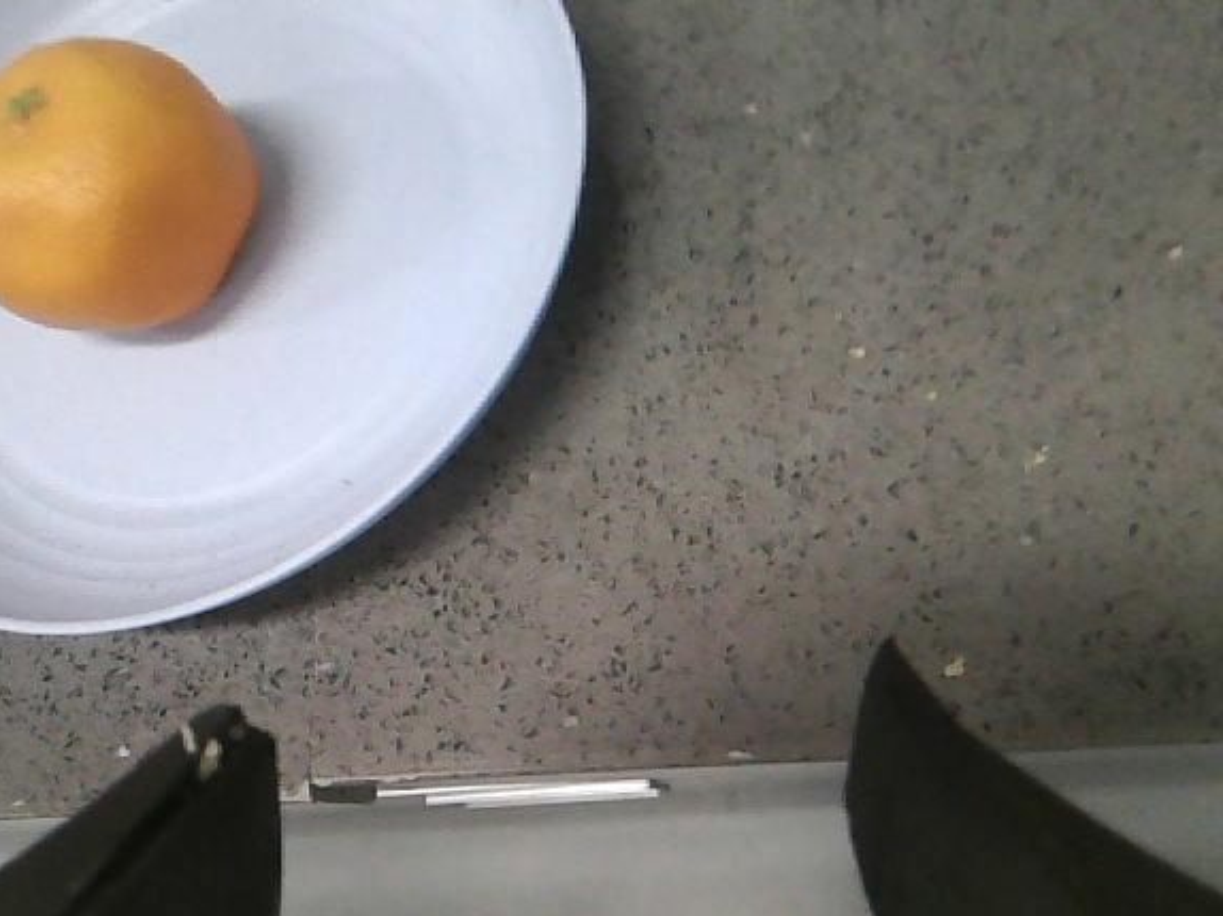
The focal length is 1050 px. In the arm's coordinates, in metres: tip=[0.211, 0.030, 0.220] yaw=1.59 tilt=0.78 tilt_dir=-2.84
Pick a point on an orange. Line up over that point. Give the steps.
Orange: pixel (99, 186)
Spot straight below the gripper: (704, 830)
Gap right in the picture ≈ -0.115 m
Gap up in the picture ≈ 0.138 m
Picture right, in the arm's axes = (cos(yaw), sin(yaw)) = (cos(1.59), sin(1.59)) = (-0.019, 1.000)
Picture up, in the arm's axes = (-sin(yaw), cos(yaw)) = (-1.000, -0.019)
Move = gap right × picture right + gap up × picture up = -0.115 × (-0.019, 1.000) + 0.138 × (-1.000, -0.019) = (-0.136, -0.118) m
Target = tip + move = (0.211, 0.030) + (-0.136, -0.118) = (0.075, -0.088) m
Length of the move = √((-0.136)² + (-0.118)²) = 0.180 m
Lined up to begin with (within 0.02 m)? 0.180 ≥ 0.02, so no
